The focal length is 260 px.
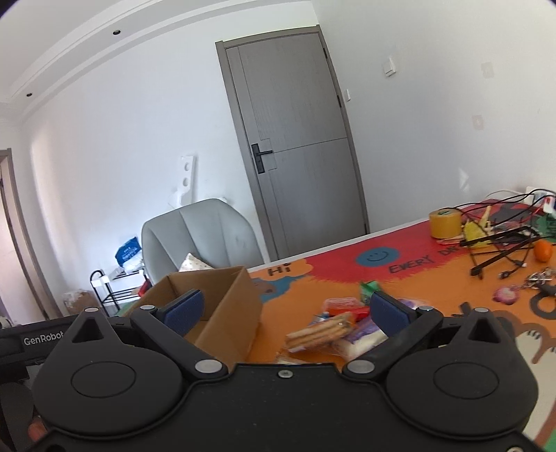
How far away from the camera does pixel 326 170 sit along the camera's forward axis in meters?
1.973

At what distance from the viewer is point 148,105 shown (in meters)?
1.691

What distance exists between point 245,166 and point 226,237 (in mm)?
994

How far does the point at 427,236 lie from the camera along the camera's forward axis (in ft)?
1.761

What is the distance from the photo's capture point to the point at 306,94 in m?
1.812

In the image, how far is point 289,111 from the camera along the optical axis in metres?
1.832

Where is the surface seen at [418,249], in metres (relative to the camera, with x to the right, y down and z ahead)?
(0.276, 0.043, 0.491)

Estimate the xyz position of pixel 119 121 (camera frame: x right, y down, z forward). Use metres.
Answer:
(-1.376, -0.883, 1.685)

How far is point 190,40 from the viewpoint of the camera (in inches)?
62.74

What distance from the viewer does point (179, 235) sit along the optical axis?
0.965 metres

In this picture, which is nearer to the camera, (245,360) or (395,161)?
(245,360)

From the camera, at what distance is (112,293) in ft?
6.493

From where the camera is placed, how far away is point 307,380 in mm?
52

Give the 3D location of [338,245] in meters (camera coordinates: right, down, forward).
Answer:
(0.130, 0.040, 0.637)

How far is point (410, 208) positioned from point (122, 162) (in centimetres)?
212.4

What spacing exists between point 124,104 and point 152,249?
159.5 centimetres

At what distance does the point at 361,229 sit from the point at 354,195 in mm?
298

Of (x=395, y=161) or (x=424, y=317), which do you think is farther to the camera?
(x=395, y=161)

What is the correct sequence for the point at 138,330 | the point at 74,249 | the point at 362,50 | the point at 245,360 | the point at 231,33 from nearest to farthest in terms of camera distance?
the point at 138,330, the point at 245,360, the point at 362,50, the point at 231,33, the point at 74,249

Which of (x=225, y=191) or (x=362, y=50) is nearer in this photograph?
(x=362, y=50)

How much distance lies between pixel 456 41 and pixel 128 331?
1.065 m

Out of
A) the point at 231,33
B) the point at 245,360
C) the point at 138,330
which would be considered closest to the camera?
the point at 138,330

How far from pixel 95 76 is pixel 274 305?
250.1 cm
